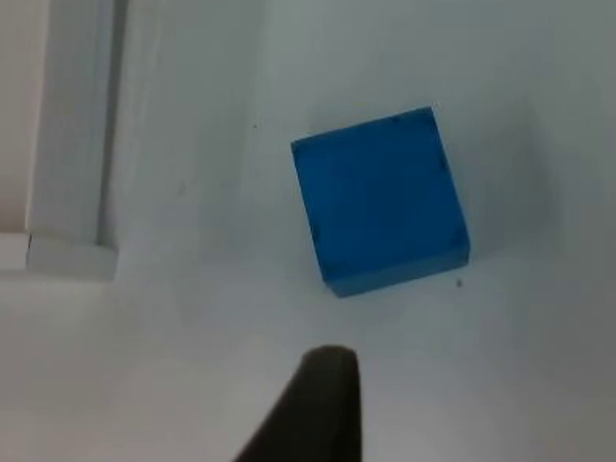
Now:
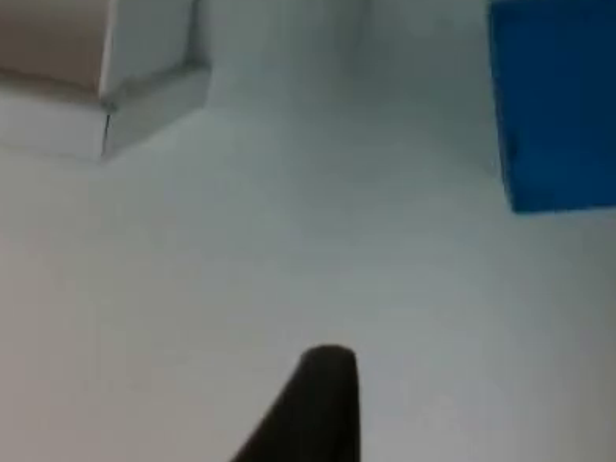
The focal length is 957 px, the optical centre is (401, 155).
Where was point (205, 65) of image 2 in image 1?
[113, 248]
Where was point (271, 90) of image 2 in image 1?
[162, 256]
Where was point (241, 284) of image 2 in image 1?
[146, 410]
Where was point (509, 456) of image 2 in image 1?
out of view
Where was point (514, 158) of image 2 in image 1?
[318, 239]
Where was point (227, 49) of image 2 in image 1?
[129, 232]
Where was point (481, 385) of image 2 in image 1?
hidden
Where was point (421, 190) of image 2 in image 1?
[280, 312]
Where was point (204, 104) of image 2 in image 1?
[112, 275]
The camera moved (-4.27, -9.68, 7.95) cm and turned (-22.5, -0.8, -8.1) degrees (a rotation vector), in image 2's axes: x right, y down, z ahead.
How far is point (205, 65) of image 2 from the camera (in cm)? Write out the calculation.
In image 1: (113, 248)
Lens distortion: small
Without the rotation = (113, 248) rotated by (22.5, 0.8, 8.1) degrees = (131, -179)
Parallax in y = -179 − 65 = -244 px
Pixels from centre = -179 − 155 = -334 px
Depth = (focal length × move down − pixels from centre × move ahead) ÷ parallax = (957 × (-9.68) − (-334) × 7.95) ÷ (-244) = (-9263.76 − (-2655.3)) ÷ (-244) = -6608.46 ÷ (-244) = 27.1 cm
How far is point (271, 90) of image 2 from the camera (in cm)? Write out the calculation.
In image 1: (162, 256)
Lens distortion: small
Without the rotation = (162, 256) rotated by (22.5, 0.8, 8.1) degrees = (181, -163)
Parallax in y = -163 − 90 = -253 px
Pixels from centre = -163 − 155 = -318 px
Depth = (focal length × move down − pixels from centre × move ahead) ÷ parallax = (957 × (-9.68) − (-318) × 7.95) ÷ (-253) = (-9263.76 − (-2528.1)) ÷ (-253) = -6735.66 ÷ (-253) = 26.6 cm
